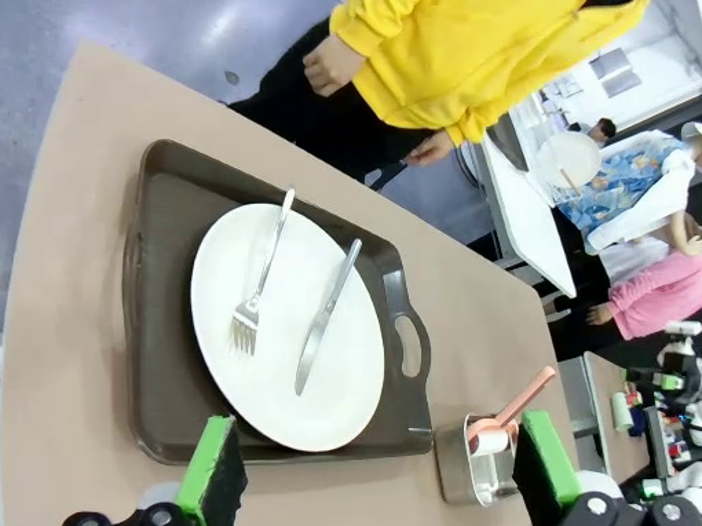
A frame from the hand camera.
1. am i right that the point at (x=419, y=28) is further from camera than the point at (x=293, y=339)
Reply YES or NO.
YES.
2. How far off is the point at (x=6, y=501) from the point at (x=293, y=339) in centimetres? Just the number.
31.0
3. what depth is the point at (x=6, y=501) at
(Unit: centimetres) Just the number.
24.2
